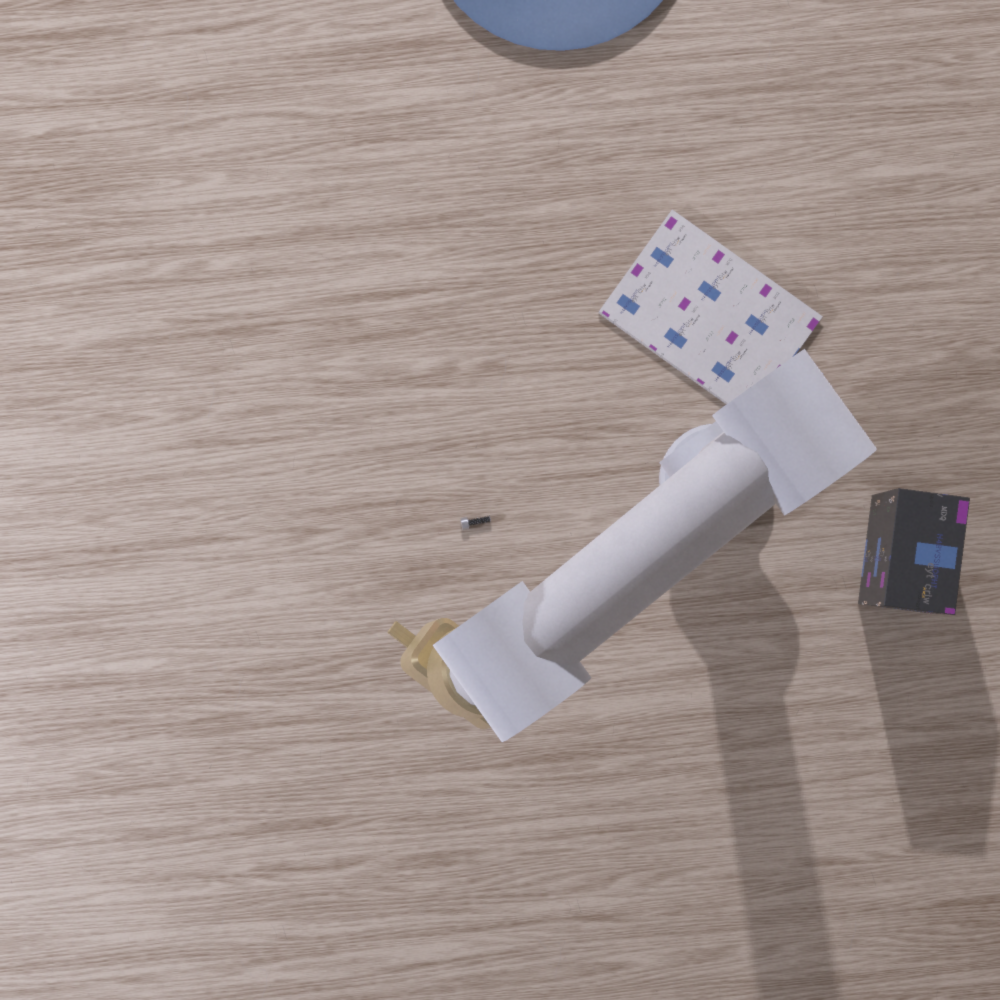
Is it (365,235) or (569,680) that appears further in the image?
(365,235)

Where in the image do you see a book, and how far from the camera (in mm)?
[708, 310], 2454 mm

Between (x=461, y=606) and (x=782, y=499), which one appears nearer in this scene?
(x=782, y=499)

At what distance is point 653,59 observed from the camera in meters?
2.472

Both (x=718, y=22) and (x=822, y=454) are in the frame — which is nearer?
(x=822, y=454)

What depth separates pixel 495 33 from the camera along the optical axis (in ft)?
8.061

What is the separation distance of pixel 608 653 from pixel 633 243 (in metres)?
0.394

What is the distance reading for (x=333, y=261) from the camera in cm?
247.0

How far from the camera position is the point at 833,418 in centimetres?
176.2

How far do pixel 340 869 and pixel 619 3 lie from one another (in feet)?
2.856

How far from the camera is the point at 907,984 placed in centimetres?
244.1

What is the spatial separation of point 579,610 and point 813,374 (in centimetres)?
23.3

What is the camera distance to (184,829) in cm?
245.4

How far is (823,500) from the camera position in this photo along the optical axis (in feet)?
8.059

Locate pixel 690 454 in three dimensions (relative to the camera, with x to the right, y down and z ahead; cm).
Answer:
(17.1, -4.1, 231.0)

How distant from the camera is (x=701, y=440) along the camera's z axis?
7.569 ft

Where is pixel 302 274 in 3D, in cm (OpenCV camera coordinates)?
(-19.0, -21.7, 247.0)

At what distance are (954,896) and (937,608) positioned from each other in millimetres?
333
